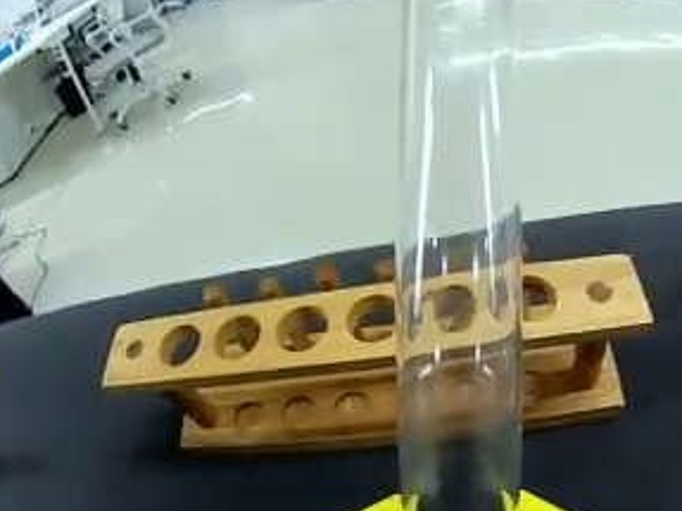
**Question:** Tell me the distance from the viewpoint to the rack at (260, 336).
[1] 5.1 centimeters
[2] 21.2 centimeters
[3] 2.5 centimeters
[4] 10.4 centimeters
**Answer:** [2]

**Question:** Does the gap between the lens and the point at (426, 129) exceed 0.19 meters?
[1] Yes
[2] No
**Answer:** [2]

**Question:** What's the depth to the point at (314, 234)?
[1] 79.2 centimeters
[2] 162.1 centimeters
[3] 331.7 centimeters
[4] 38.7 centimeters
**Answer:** [2]

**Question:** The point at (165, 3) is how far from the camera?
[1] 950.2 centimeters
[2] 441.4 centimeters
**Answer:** [2]

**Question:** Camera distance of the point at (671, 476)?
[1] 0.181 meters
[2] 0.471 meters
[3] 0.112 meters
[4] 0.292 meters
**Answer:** [1]

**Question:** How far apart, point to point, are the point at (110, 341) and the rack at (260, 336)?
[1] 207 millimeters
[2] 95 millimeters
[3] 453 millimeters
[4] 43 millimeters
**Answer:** [1]

